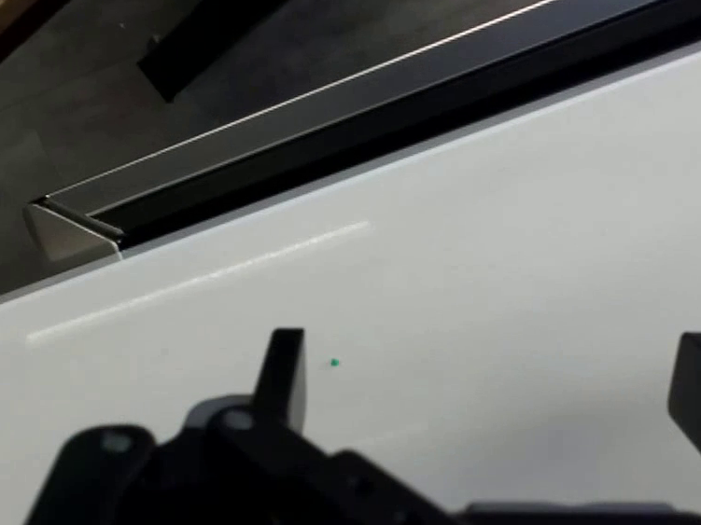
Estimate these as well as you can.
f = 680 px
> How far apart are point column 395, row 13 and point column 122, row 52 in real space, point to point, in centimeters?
46.5
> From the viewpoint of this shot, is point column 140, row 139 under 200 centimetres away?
Yep
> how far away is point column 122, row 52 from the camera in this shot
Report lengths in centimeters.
118.2
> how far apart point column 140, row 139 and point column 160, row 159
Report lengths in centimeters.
91.0
